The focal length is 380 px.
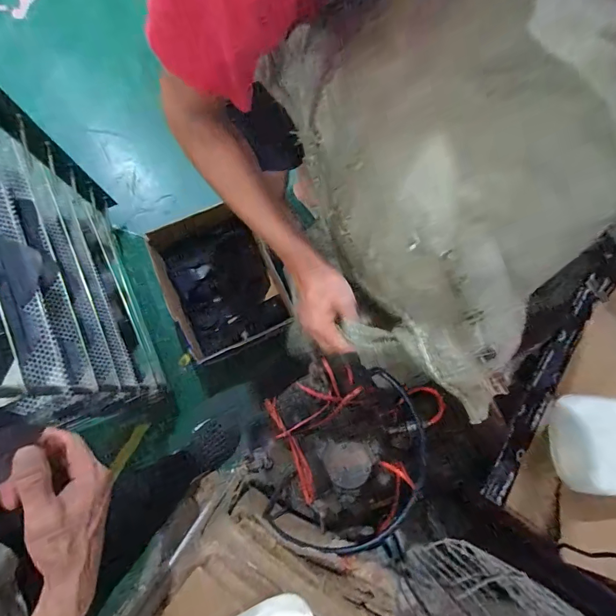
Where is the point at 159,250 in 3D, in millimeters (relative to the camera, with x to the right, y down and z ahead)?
(-497, -193, 1272)

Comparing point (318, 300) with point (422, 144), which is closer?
point (422, 144)

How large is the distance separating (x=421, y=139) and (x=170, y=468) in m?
1.168

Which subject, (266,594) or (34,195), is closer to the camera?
(266,594)

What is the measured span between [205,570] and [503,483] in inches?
22.28

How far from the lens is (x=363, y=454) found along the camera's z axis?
0.666 m

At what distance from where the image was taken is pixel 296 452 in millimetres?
862

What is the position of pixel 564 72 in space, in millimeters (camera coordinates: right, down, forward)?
(280, -257, 417)

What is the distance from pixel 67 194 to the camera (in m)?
1.101

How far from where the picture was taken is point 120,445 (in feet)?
3.994

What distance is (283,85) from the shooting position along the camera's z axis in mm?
742

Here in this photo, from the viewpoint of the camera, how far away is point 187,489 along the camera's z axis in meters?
1.160

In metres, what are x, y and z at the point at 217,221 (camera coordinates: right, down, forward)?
(-0.302, -0.288, 1.275)

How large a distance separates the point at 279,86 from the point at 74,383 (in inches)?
27.66

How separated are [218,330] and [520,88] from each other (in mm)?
1106

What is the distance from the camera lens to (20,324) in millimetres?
694

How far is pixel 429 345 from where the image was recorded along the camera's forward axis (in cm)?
48.8

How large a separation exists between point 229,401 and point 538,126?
114.0 centimetres

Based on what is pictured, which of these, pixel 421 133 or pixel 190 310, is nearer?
pixel 421 133

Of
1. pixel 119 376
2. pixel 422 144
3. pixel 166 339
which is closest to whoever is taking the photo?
pixel 422 144

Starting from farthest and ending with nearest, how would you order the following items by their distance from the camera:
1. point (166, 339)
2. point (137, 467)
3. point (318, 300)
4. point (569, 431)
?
point (166, 339), point (137, 467), point (569, 431), point (318, 300)

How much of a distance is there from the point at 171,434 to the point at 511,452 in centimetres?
98.7

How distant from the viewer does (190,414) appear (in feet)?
4.170
